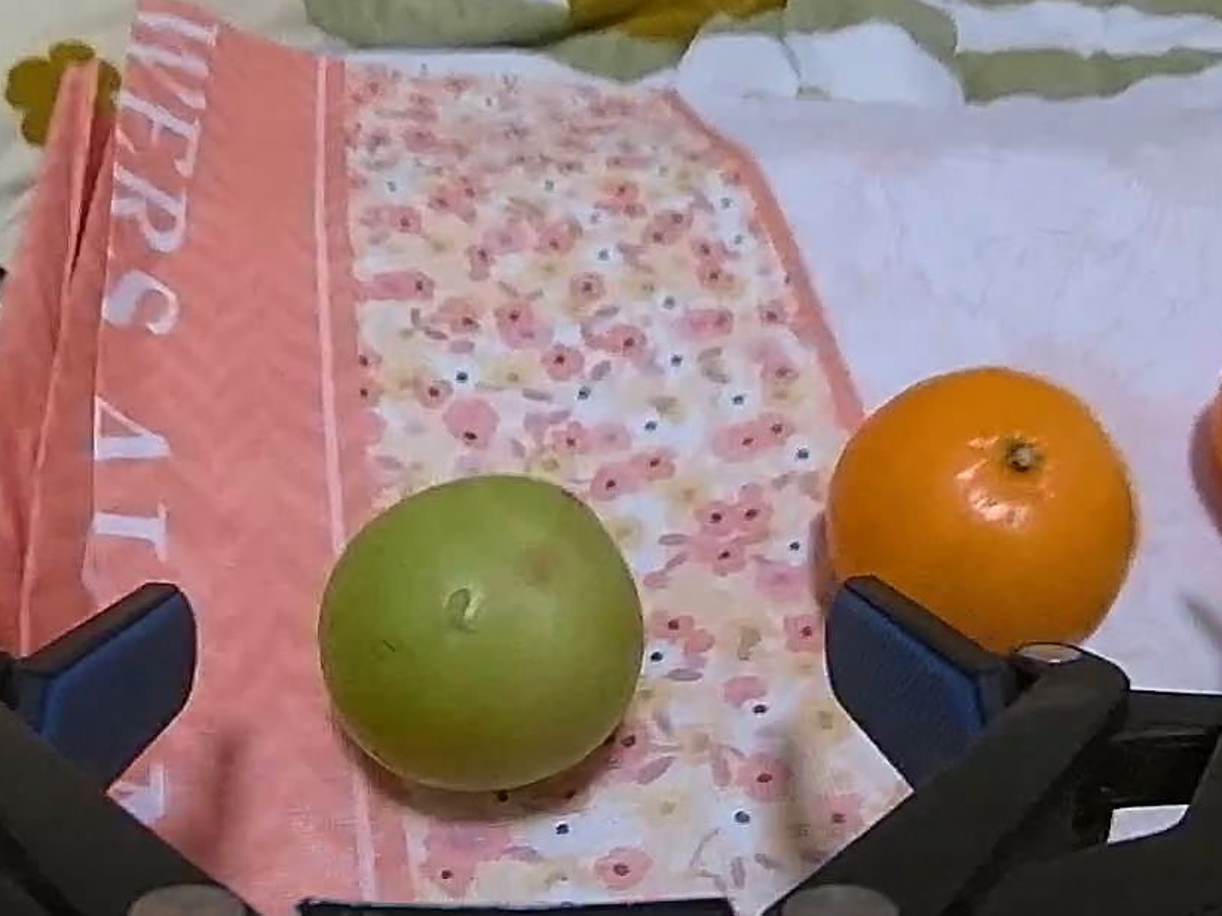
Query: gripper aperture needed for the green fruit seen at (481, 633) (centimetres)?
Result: 5.0 cm
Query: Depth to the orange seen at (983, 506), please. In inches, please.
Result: 6.8 in
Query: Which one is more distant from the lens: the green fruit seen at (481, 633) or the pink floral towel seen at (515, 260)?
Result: the pink floral towel
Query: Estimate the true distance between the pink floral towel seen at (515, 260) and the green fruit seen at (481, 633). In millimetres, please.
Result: 122 mm
